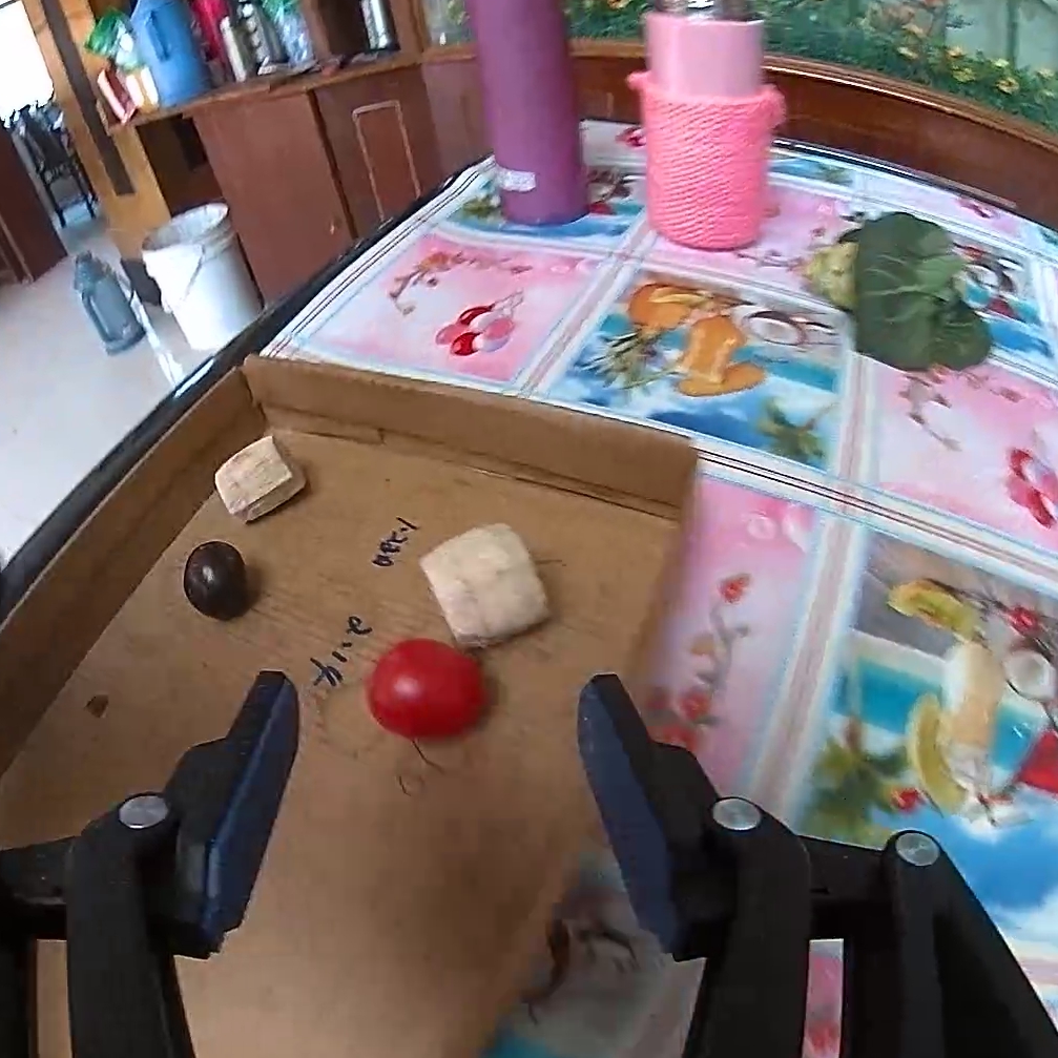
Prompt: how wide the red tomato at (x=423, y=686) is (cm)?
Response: Around 3 cm

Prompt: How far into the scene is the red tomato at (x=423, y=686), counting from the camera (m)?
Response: Around 0.17 m

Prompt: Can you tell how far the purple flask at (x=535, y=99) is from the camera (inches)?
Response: Around 13 in

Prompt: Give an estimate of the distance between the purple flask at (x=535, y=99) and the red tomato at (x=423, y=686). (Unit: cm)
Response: Around 35 cm

